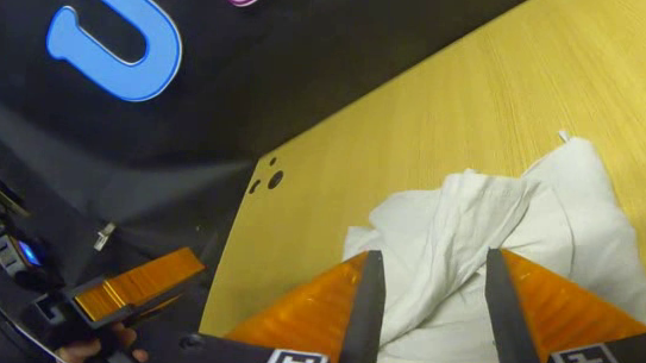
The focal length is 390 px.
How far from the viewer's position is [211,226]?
1153mm

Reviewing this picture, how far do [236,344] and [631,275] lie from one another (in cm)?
29.4

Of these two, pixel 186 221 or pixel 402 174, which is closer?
pixel 402 174

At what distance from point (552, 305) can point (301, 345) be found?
7.6 centimetres

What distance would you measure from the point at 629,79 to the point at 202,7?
2.256 ft

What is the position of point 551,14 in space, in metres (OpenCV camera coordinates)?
(0.359, -0.294, 0.471)

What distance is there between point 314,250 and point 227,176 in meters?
0.45

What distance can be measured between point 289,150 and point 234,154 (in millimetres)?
138

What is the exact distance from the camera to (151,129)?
0.85 metres

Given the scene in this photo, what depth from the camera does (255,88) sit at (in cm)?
75.9

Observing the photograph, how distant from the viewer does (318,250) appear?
0.63 meters

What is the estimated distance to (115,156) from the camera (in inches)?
34.50

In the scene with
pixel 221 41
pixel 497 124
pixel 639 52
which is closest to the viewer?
pixel 639 52

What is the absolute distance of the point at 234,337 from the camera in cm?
10.6

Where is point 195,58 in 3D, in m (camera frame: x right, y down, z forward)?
(-0.265, -0.253, 0.698)

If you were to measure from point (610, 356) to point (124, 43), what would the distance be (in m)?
0.82

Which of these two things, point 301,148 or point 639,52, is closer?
point 639,52

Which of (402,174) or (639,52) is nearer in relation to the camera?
(639,52)

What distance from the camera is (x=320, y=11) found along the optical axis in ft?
1.97

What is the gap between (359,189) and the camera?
63.3cm

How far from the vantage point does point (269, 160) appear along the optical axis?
1.02 meters

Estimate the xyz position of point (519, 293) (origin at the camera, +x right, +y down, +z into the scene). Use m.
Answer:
(0.060, 0.046, 0.111)

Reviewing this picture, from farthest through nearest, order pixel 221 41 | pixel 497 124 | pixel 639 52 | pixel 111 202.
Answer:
pixel 111 202 > pixel 221 41 > pixel 497 124 > pixel 639 52
